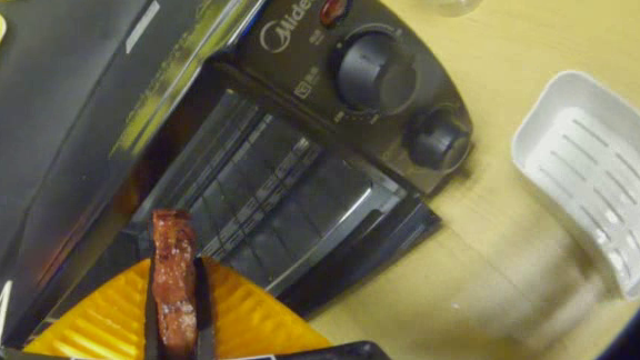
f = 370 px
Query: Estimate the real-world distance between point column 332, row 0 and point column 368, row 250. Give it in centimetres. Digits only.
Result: 18.4
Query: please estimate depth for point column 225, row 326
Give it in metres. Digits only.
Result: 0.091
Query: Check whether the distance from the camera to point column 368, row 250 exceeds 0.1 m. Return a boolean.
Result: true
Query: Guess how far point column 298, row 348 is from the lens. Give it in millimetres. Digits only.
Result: 86
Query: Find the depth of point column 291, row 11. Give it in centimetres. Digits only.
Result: 11.2
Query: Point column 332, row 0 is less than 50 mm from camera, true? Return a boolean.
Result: false
